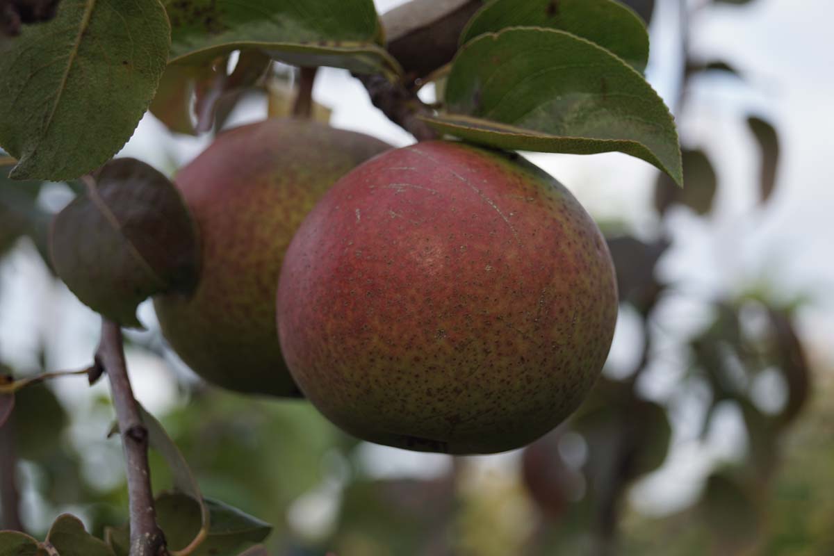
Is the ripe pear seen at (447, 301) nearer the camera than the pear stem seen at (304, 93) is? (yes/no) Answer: Yes.
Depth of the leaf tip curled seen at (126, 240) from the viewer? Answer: 0.326 meters.
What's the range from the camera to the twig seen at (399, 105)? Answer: 0.329 meters.
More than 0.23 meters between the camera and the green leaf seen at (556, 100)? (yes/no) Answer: Yes.
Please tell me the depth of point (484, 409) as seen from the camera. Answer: 0.284 meters.
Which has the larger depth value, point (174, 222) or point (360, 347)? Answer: Point (174, 222).
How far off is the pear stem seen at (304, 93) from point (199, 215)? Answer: 0.057 meters.
